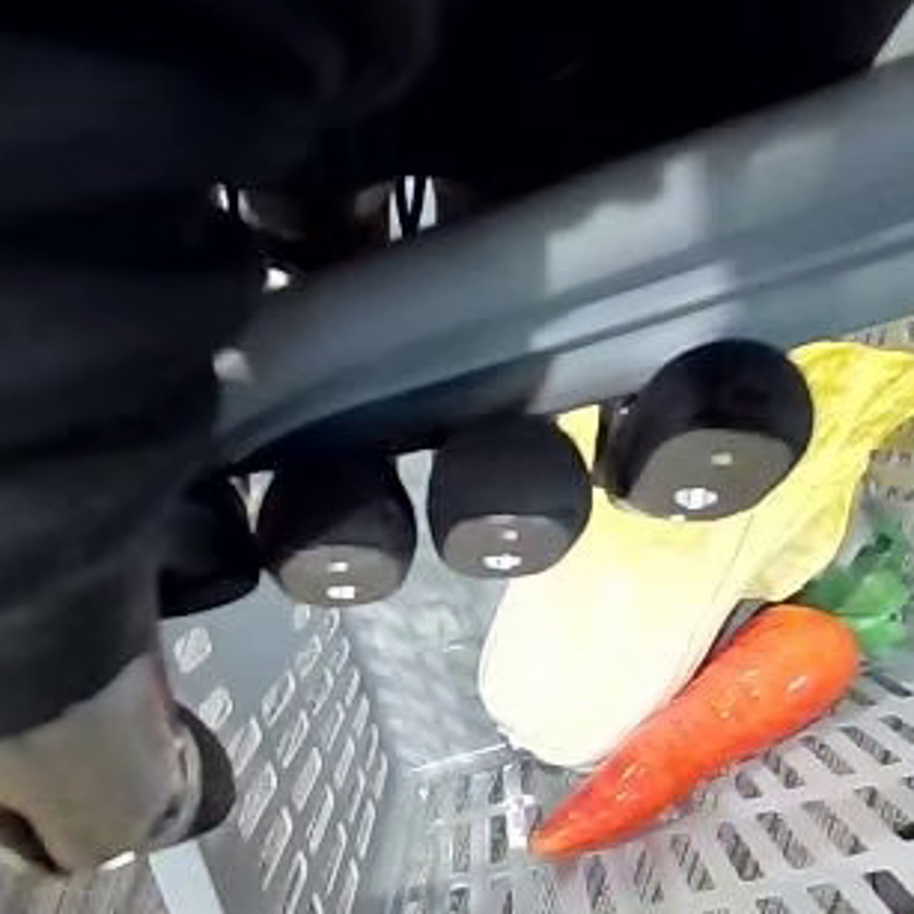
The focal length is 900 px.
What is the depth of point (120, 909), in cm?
134.9
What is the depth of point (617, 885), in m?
0.300
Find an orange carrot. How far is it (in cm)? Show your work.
Pixel: (781, 674)
Edges: (599, 845), (837, 620)
Size in the image = sqrt((837 - 599)^2 + (845 - 620)^2) = 328 px
True size ≈ 11.5 cm
Distance = focal length * true size / size in the image = 900 * 11.5 / 328 = 31.6 cm
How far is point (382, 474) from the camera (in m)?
0.105
